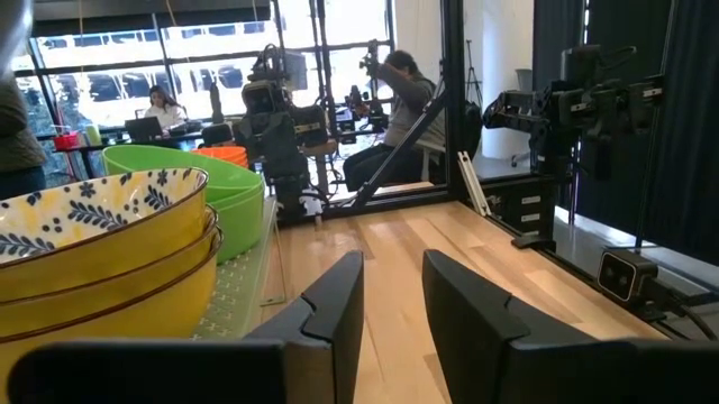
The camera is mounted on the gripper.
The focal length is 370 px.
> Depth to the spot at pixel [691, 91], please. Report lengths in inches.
69.3 in
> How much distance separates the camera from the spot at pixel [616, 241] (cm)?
230.8 cm
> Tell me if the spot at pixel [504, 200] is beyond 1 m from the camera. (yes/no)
no
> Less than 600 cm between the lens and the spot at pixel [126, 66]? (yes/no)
yes
